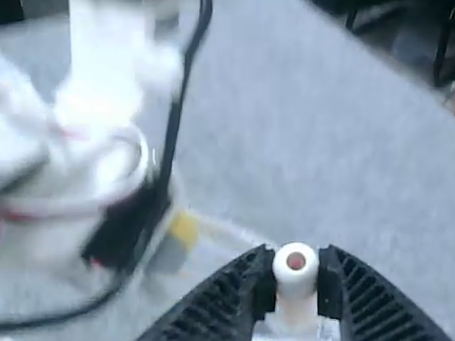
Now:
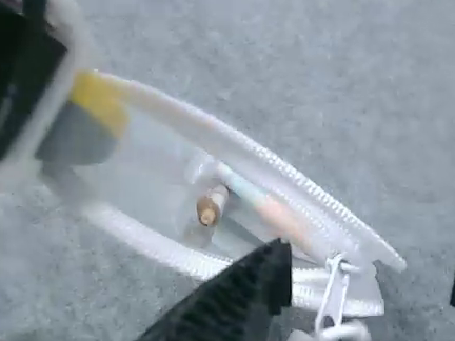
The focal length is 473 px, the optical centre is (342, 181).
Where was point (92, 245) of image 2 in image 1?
out of view
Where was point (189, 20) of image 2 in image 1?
[228, 152]
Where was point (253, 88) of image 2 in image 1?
[281, 207]
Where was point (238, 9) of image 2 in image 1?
[269, 142]
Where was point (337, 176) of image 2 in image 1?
hidden
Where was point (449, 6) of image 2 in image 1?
[449, 131]
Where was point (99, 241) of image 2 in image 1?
hidden
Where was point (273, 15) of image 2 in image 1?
[298, 145]
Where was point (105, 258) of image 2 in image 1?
out of view
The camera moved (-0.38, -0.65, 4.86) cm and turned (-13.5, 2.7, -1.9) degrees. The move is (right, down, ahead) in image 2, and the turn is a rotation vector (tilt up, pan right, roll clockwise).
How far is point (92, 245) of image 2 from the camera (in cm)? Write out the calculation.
In image 1: out of view, so can't triangulate
Depth ≈ 30.1 cm
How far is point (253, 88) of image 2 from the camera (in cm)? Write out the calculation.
In image 1: (281, 207)
Lens distortion: small
Corrected for the turn = (281, 207) rotated by (13.5, -2.7, 1.9) degrees = (258, 92)
Shift in x = 258 - 253 = 5 px, too small to triangulate
Depth ≈ 38.9 cm
